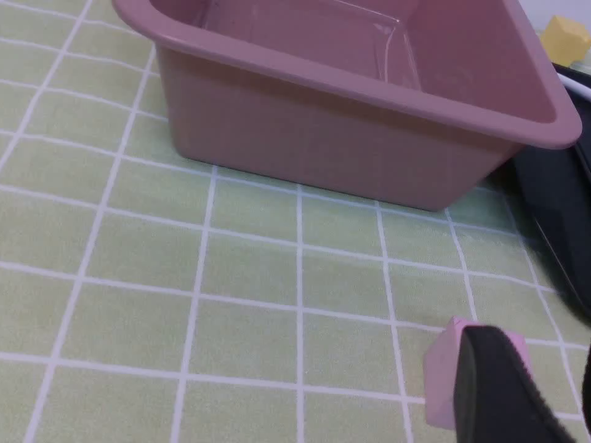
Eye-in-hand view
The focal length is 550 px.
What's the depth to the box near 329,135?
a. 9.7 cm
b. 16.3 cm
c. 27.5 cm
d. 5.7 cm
c. 27.5 cm
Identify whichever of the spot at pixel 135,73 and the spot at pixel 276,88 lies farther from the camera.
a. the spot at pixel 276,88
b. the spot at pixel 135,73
b. the spot at pixel 135,73
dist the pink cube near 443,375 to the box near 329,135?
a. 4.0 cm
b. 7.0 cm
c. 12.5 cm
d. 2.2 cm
c. 12.5 cm
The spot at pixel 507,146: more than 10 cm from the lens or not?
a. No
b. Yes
b. Yes
